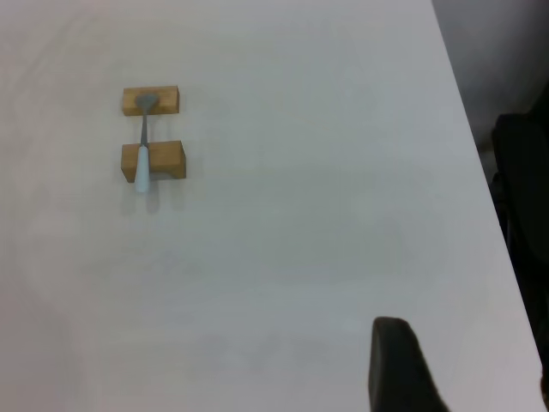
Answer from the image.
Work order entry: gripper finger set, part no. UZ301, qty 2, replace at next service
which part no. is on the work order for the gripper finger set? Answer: The part number is UZ301.
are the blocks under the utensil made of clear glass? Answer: No, they look like brown wood, not clear glass.
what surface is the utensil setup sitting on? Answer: a plain white tabletop
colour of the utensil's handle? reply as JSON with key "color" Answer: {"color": "light blue"}
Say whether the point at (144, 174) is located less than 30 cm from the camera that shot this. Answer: No
